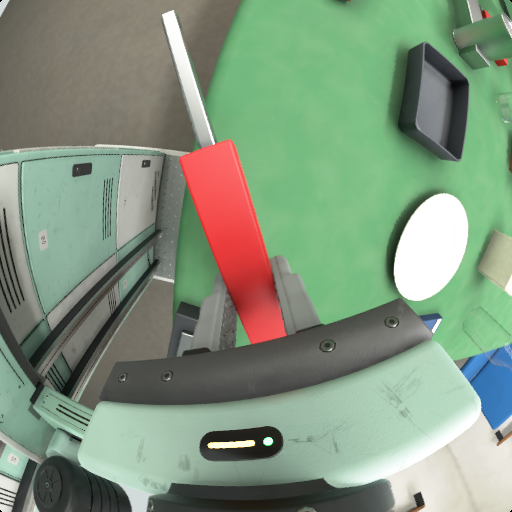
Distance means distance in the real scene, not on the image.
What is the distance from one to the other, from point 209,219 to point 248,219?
0.77 inches

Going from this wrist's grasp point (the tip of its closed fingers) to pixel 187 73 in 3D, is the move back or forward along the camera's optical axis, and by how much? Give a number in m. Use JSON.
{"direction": "back", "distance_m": 0.068}

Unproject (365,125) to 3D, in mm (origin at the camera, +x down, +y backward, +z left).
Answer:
(-136, -179, -115)

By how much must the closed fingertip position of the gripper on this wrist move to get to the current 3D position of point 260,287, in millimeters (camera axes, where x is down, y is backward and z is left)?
(4, 28, -5)

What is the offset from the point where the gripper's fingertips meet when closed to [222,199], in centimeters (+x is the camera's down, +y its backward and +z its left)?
(-4.1, 4.9, 1.4)

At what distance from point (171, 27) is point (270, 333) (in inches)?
8.15

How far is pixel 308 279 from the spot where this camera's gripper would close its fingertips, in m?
0.117

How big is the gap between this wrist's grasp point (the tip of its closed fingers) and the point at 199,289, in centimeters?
11.9

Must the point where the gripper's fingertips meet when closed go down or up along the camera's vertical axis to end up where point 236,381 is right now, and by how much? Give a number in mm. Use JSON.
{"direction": "down", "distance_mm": 20}

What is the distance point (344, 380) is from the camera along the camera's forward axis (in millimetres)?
43

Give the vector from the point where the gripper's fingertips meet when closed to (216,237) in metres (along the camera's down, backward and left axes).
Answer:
(-0.023, 0.041, 0.018)

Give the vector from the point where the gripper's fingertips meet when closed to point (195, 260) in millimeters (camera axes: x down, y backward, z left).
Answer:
(-9, -81, 65)

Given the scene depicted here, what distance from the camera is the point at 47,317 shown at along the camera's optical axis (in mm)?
253

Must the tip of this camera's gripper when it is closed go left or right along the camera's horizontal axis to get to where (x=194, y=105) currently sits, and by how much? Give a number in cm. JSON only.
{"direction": "left", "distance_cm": 3.1}

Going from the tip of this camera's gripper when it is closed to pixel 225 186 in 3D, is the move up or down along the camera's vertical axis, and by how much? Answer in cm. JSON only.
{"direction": "up", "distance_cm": 4.7}

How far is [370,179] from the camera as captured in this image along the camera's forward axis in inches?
7.98

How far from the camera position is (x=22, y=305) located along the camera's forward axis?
0.189 meters

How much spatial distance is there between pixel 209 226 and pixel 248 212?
21mm

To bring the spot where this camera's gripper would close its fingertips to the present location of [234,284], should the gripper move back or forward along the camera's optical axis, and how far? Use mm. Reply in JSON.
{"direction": "back", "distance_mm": 30}

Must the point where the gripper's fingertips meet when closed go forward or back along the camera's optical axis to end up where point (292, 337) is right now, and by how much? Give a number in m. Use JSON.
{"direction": "back", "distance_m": 0.090}
